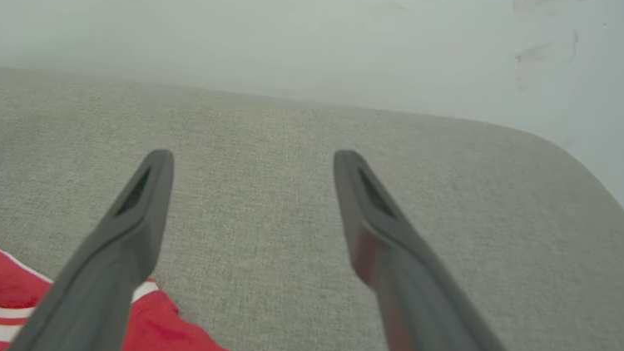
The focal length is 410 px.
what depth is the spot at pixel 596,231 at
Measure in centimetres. 37.0 cm
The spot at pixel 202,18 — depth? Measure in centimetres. 57.9 cm
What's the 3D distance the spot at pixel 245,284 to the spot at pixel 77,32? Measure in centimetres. 55.6 cm
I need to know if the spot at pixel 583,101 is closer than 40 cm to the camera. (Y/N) N
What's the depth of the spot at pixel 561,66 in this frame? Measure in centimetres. 63.2 cm
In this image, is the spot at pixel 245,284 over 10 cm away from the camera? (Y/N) Y
